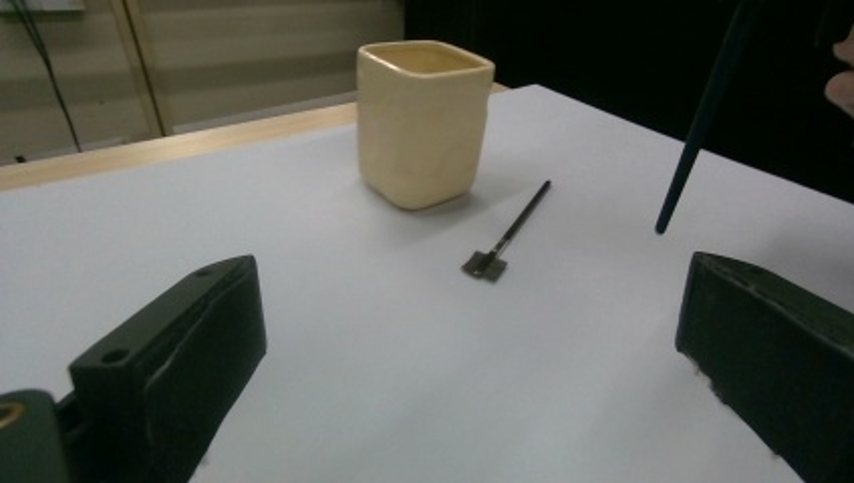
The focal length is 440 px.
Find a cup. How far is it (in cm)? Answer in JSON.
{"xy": [425, 81], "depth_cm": 28.3}
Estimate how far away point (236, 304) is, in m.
0.08
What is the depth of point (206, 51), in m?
1.33
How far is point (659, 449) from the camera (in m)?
0.21
